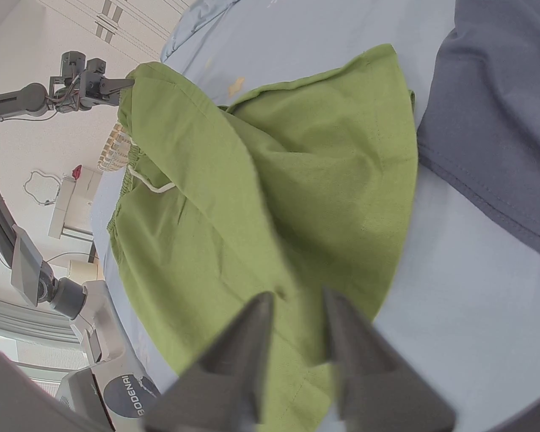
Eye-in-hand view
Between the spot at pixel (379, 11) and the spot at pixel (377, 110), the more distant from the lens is the spot at pixel (379, 11).
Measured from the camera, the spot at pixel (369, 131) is 0.115 m away.
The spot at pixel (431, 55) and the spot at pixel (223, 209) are 0.196 m apart.
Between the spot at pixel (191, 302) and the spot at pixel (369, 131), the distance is 0.206 m.
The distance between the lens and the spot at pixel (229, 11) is 0.495 m.
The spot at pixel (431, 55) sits 0.107 m from the camera.
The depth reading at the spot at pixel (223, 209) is 0.160 m.
